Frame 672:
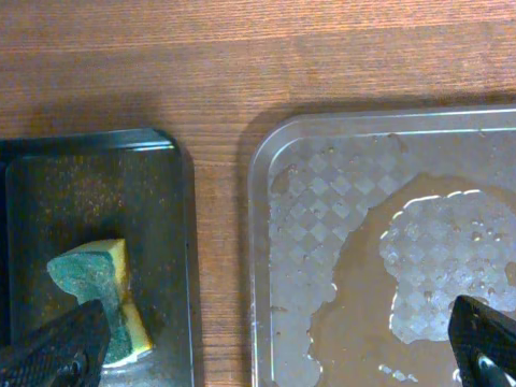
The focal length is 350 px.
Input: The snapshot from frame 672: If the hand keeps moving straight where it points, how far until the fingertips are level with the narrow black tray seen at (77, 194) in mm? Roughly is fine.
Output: 198
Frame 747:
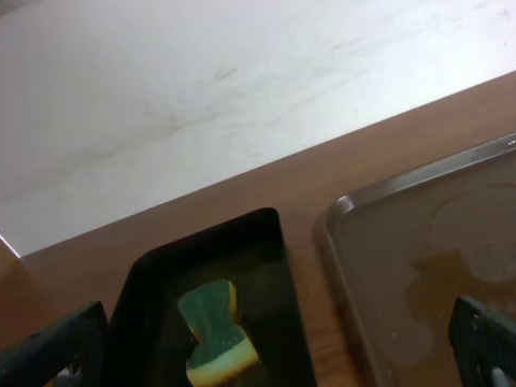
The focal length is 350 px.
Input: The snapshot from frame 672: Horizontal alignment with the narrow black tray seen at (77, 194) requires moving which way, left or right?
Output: left
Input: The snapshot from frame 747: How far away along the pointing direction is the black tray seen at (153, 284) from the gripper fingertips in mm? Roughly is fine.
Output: 255
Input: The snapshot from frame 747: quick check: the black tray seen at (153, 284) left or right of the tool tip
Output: left
